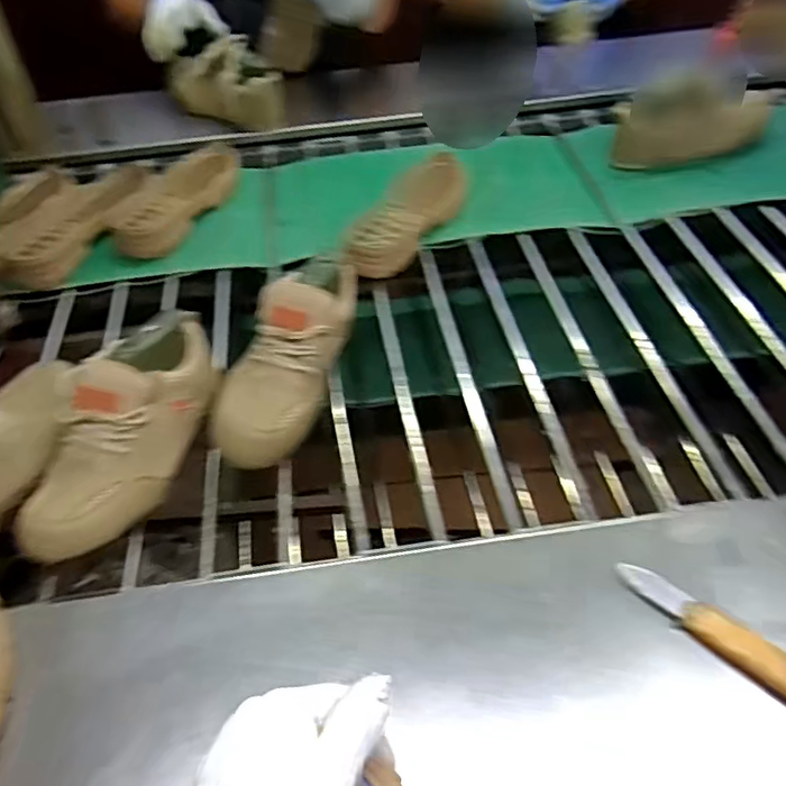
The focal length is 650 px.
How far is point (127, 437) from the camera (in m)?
0.57
